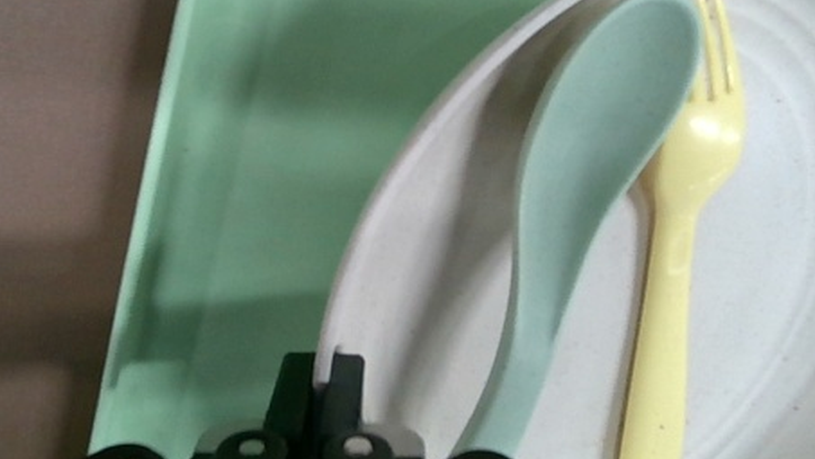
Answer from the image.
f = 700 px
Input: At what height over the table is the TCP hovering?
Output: I'd estimate 0.038 metres.
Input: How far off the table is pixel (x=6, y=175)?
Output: It's 0.000 metres up.
